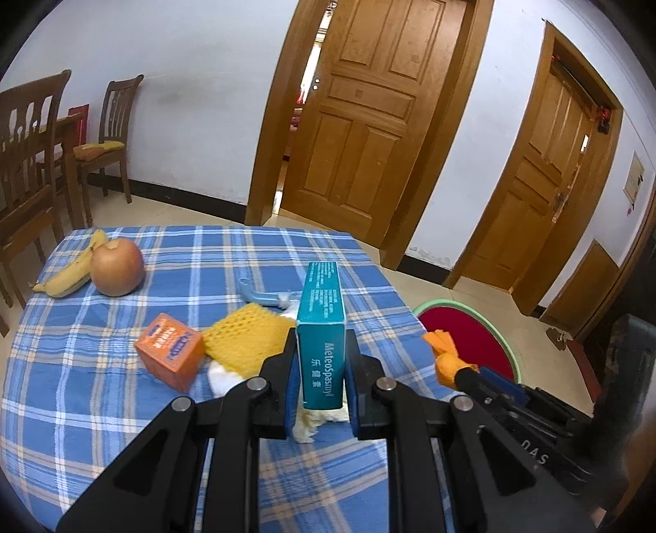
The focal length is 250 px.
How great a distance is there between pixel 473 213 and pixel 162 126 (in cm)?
198.4

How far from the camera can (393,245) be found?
1.460 metres

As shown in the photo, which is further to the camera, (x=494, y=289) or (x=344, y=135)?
(x=494, y=289)

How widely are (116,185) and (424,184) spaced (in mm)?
2182

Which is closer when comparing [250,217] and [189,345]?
[189,345]

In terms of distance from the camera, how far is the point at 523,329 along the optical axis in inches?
56.52

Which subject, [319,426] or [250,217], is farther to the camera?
[250,217]

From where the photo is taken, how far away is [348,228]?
1708 mm

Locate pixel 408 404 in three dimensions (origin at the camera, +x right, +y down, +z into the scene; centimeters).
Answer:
(2.5, 4.1, 6.7)

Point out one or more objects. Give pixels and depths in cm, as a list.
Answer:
- teal box (322, 328): 9.7 cm

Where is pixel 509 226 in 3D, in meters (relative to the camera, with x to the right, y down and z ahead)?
(1.377, -0.335, 1.495)

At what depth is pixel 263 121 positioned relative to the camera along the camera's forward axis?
3.719 feet

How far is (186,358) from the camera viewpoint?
170 mm

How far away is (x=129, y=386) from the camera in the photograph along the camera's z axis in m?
0.160

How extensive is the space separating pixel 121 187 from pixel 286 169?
52.81 inches

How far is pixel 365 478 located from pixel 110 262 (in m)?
0.328

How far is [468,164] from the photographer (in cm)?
111.0

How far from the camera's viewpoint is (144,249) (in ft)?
1.003
